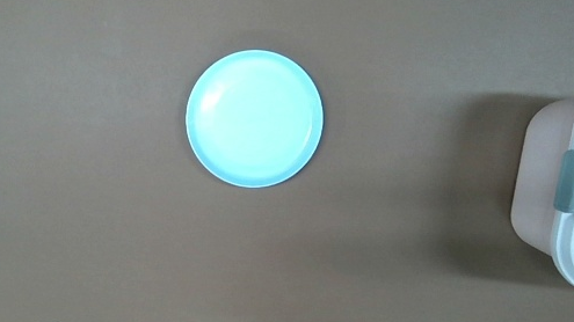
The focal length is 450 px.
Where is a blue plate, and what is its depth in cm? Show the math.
Position in the image: (254, 114)
Opposite edges: (254, 50), (254, 187)
Span in pixels = 187 - 50 = 137 px
Physical span ≈ 18.6 cm
Depth = focal length · physical span / span in pixels = 450 · 18.6 / 137 = 61.1 cm
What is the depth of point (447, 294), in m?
0.636
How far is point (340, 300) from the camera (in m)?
0.649
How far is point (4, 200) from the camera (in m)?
0.668
